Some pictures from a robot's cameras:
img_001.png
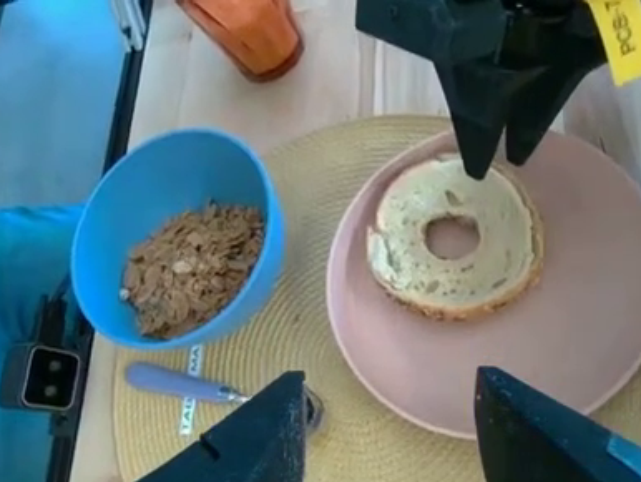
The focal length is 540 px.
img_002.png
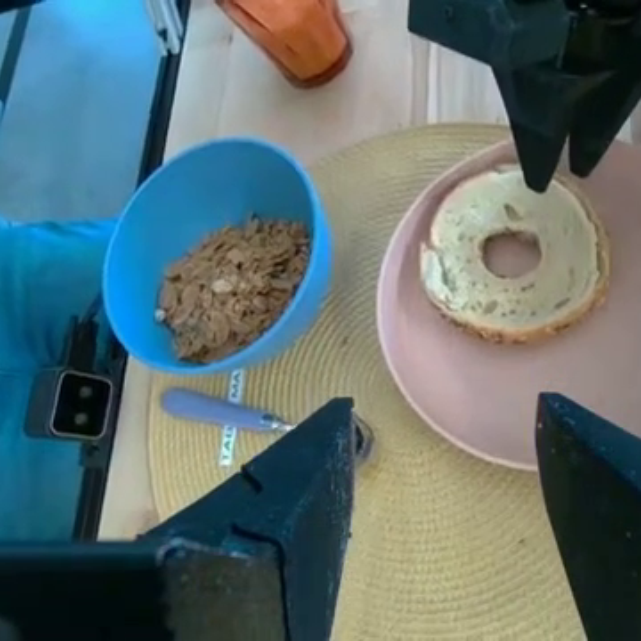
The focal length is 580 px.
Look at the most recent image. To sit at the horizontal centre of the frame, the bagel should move left.
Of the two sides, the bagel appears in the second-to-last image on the right.
